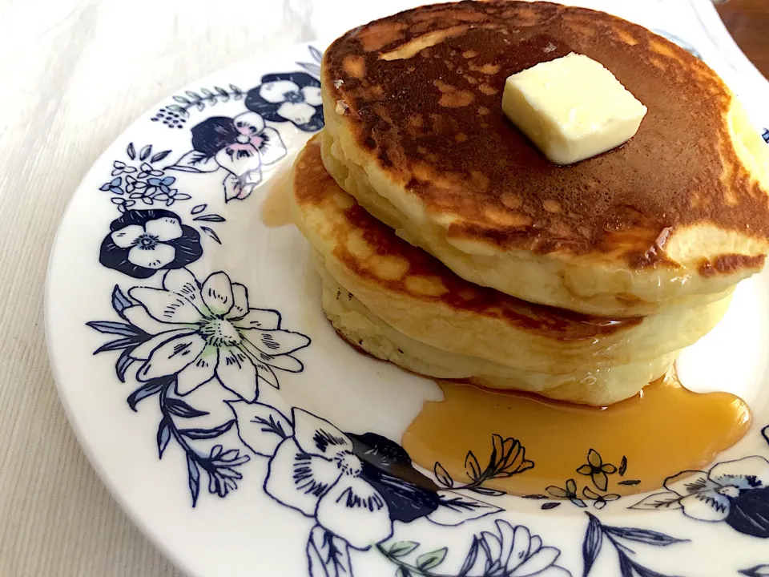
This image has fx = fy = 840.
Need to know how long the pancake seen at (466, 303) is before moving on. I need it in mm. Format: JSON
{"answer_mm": 98}
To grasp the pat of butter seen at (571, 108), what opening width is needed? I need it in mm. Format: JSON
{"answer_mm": 26}
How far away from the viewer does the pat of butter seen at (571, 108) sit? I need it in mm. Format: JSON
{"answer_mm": 196}
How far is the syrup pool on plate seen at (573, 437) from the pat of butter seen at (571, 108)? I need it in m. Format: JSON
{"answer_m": 0.079}
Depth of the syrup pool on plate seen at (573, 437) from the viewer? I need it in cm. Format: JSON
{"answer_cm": 20.6}
